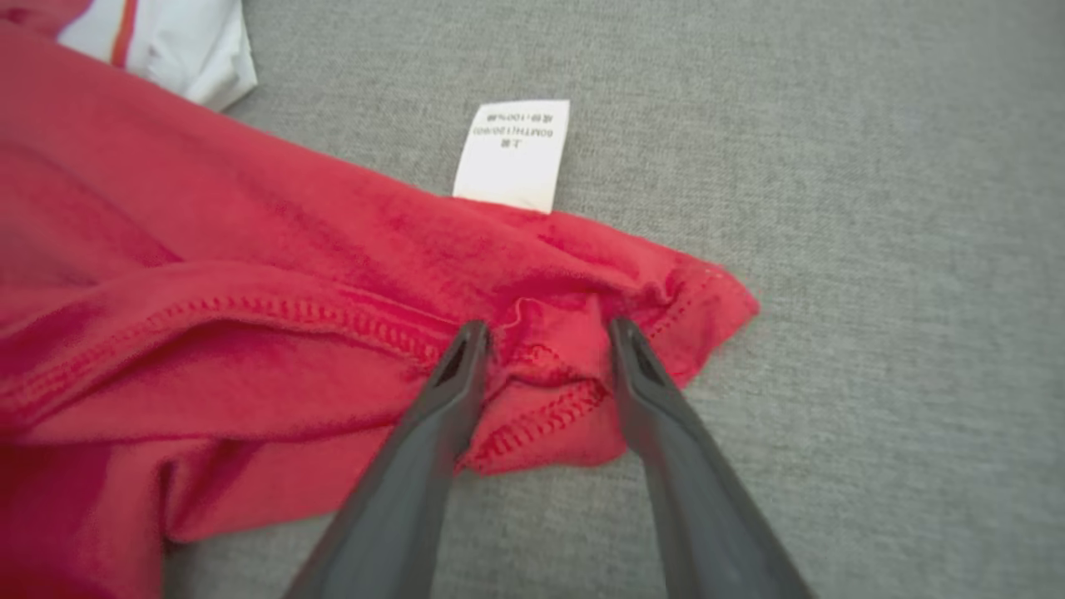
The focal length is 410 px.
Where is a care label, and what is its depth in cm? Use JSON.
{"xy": [512, 153], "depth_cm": 10.9}
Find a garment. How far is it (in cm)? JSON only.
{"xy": [250, 275], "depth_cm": 9.9}
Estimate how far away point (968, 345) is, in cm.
9.3
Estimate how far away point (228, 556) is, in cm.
8.6
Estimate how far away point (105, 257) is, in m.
0.104
